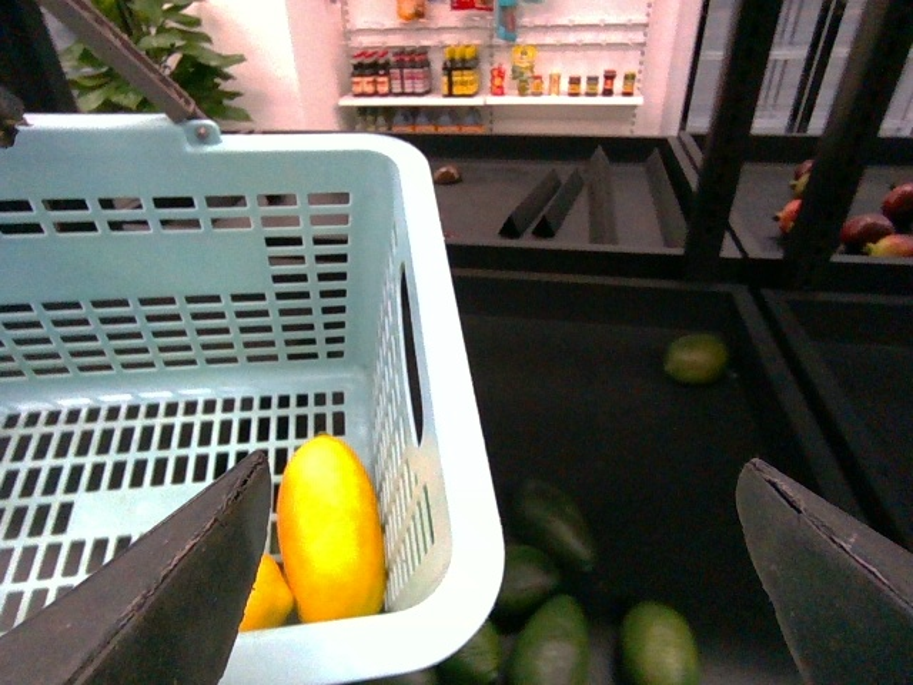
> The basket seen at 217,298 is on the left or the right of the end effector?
Pretty sure it's left.
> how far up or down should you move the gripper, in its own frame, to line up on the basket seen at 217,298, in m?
It's 0.092m down.
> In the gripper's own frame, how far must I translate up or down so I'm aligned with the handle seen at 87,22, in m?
Go 0.070m up.
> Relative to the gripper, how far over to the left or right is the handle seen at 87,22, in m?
Should be 0.173m to the left.
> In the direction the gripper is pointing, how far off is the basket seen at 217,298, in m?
Roughly 0.271m ahead of the tips.
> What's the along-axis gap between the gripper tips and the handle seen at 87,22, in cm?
Around 21.3cm forward.
